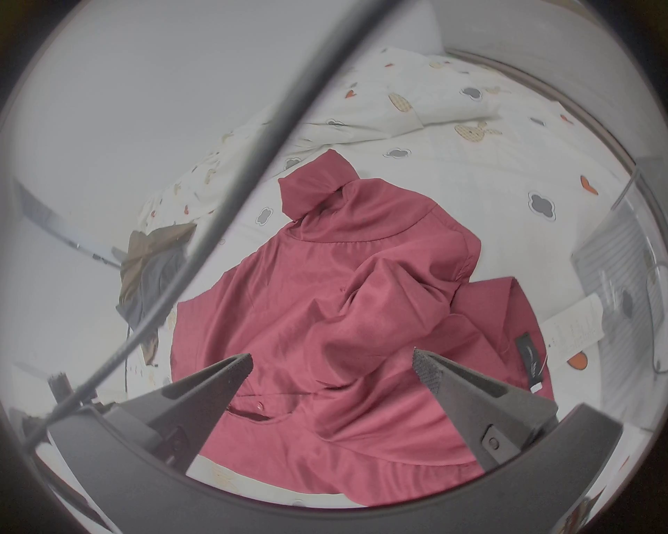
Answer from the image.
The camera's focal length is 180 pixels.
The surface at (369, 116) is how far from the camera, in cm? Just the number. 27.2
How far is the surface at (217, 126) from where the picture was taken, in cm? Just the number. 63.7
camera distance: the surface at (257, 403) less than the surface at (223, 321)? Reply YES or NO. YES.
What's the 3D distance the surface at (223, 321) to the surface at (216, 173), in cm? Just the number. 46.2
